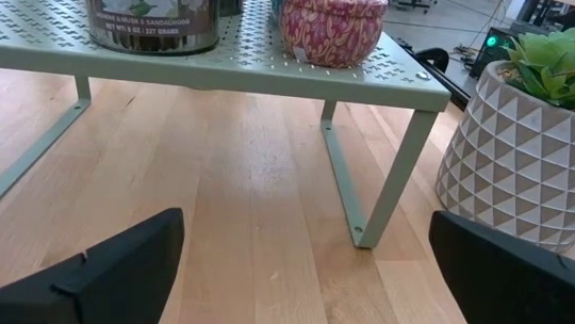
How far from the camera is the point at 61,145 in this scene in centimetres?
32.5

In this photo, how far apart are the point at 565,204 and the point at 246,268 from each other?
241 millimetres

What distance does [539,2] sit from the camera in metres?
3.072

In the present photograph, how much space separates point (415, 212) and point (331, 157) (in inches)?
4.09

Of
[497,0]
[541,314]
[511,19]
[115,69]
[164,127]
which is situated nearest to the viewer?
[541,314]

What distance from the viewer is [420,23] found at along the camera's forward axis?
3723 millimetres

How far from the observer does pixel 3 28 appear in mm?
189

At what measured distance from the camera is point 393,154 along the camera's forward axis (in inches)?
15.84

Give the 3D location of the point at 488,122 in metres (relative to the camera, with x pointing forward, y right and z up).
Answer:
(0.277, 0.160, 0.032)

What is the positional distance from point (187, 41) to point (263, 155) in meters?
0.187

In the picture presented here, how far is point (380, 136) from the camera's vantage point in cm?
43.2

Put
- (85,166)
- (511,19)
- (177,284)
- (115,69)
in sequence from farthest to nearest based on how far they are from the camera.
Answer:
(511,19), (85,166), (177,284), (115,69)

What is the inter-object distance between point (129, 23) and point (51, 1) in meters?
0.123

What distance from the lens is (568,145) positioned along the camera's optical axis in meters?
0.239

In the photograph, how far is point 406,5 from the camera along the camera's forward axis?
405.2 cm

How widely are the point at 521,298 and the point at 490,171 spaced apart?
237 millimetres

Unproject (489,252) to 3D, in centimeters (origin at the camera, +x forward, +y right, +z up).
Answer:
(8.2, 4.8, -2.1)

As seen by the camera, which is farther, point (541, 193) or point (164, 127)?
point (164, 127)

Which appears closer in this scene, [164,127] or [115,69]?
[115,69]

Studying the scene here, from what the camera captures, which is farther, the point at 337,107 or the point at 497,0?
the point at 497,0

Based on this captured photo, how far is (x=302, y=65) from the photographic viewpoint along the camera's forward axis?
0.202 meters

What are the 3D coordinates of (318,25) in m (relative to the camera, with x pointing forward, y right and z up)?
(0.191, 0.017, 0.075)

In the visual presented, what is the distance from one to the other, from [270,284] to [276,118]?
0.797 ft
